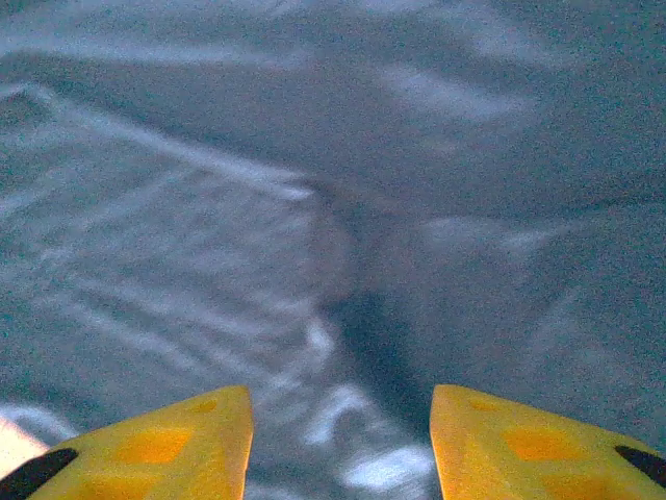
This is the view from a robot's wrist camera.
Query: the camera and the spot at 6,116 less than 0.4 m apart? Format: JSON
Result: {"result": true}
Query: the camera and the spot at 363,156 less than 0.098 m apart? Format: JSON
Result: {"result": false}
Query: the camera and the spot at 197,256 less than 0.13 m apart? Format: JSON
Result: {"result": false}
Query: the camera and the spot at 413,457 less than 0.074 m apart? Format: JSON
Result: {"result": false}
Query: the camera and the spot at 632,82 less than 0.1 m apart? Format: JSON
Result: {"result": false}
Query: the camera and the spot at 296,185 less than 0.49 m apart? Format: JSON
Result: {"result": true}
